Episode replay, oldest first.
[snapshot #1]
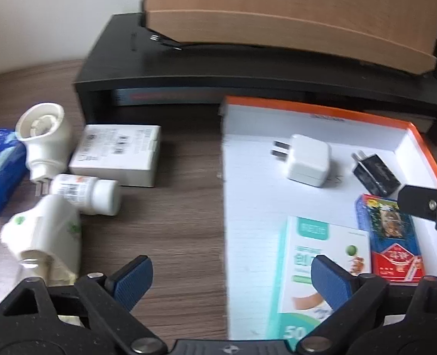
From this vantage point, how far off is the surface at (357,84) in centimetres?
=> 27.2 cm
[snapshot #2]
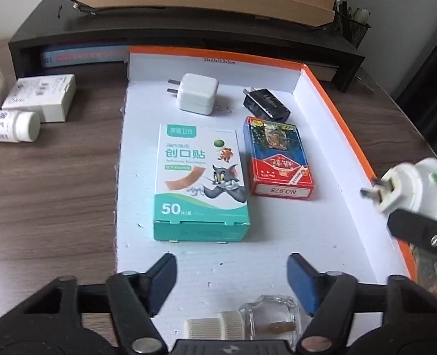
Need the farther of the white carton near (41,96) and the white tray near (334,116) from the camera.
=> the white tray
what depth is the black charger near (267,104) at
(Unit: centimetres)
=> 31.3 cm
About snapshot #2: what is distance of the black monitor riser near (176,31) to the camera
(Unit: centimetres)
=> 29.2 cm
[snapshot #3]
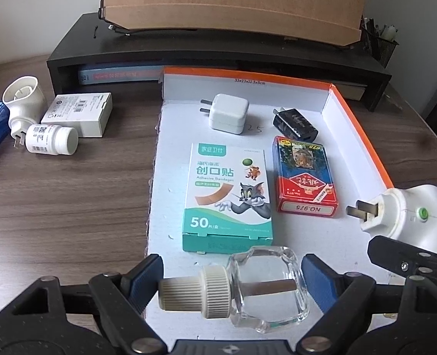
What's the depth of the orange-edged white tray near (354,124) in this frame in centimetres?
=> 30.4 cm
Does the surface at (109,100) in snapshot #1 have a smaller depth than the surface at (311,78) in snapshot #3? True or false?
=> true
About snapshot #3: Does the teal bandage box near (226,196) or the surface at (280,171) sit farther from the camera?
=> the surface at (280,171)
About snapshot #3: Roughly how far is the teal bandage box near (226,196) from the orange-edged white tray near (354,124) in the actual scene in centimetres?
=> 18.5 cm
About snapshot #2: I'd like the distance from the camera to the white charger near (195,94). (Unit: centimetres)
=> 29.2 cm
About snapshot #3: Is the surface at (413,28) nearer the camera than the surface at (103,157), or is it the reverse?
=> the surface at (103,157)
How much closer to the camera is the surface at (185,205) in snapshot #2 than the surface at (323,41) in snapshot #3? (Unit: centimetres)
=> 17.7 cm
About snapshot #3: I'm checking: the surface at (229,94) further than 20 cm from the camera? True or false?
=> true
